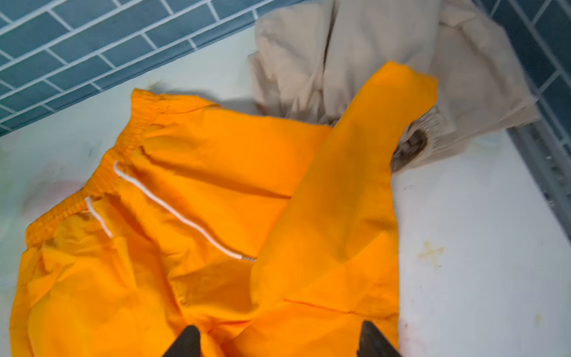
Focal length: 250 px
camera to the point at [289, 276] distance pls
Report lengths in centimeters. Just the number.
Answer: 23.3
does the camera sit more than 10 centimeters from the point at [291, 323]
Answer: Yep.
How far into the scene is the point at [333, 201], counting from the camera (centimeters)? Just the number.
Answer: 23.3
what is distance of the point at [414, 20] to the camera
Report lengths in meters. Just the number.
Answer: 0.298
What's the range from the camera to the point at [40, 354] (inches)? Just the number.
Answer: 12.4
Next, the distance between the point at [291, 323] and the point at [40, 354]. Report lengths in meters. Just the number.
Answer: 0.339
